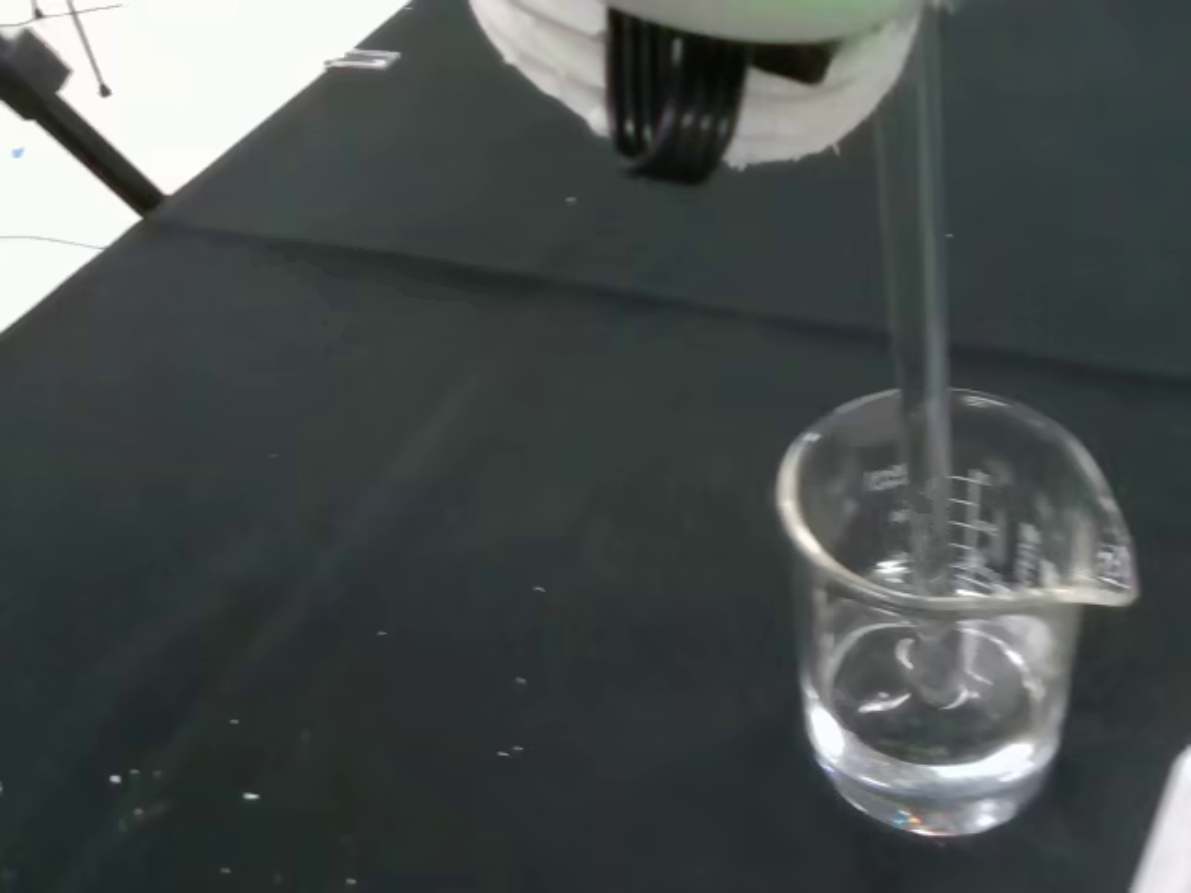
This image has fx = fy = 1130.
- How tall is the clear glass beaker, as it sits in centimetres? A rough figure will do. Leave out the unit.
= 10
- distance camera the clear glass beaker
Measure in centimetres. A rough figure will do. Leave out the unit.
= 28
